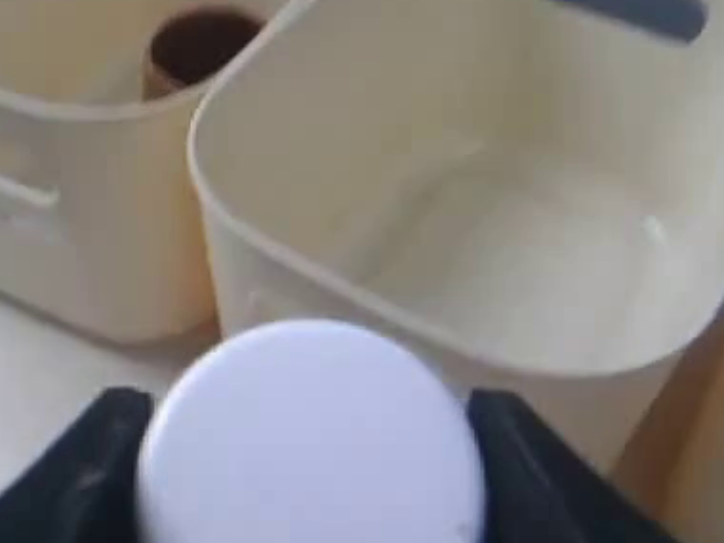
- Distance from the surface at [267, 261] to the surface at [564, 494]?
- The distance is about 19.5 cm.
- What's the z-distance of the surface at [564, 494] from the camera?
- 9.3 cm or so.
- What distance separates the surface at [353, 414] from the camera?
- 10.6 cm or so.
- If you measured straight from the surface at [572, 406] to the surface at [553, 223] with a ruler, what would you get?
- My estimate is 23.2 cm.
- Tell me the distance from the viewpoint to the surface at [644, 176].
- It's about 48.2 cm away.
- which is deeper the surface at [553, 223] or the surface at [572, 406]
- My answer is the surface at [553, 223].
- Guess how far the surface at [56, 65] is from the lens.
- Depth: 50.7 cm.
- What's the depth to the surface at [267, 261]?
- Depth: 28.1 cm.
